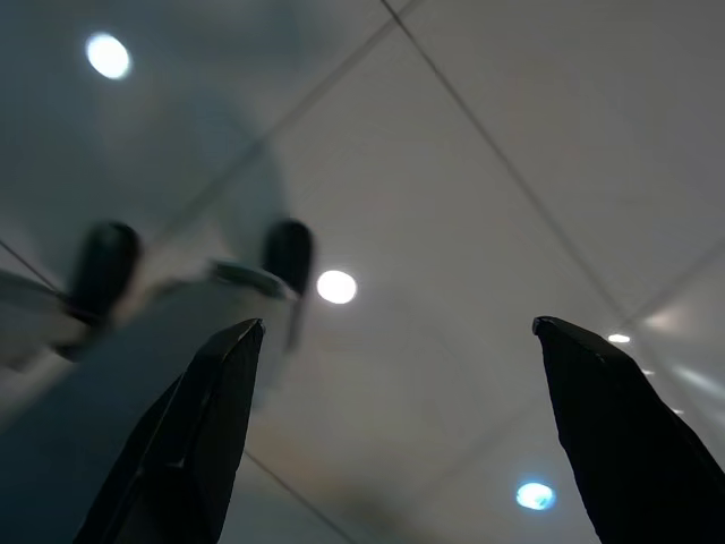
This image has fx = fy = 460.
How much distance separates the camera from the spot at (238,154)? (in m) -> 0.610 m.
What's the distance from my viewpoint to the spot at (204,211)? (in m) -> 0.616 m.
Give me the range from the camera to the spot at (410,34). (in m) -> 0.600 m.
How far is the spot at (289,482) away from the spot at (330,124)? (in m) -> 0.554 m.
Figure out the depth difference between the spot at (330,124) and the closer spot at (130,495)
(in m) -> 0.548 m.
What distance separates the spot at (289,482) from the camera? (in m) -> 0.736 m.
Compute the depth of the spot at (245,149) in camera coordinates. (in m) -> 0.609 m.
